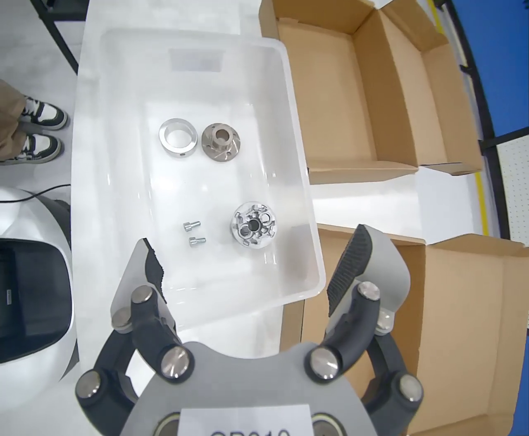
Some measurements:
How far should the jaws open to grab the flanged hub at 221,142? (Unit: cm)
Maybe 5.7 centimeters.
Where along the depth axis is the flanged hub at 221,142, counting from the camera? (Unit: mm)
It's 277 millimeters away.
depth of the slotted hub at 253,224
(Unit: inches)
9.8 inches or so.
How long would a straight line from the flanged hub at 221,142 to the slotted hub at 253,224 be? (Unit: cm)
My estimate is 12.6 centimeters.
